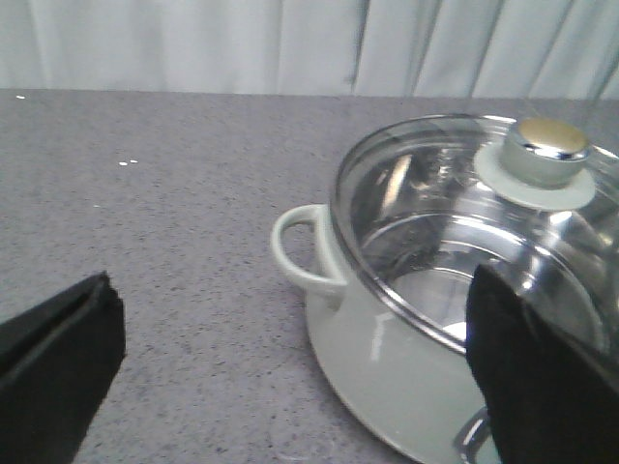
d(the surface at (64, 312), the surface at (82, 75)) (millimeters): 670
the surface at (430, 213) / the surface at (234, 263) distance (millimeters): 184
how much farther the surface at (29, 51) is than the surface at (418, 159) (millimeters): 234
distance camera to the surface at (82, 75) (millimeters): 657
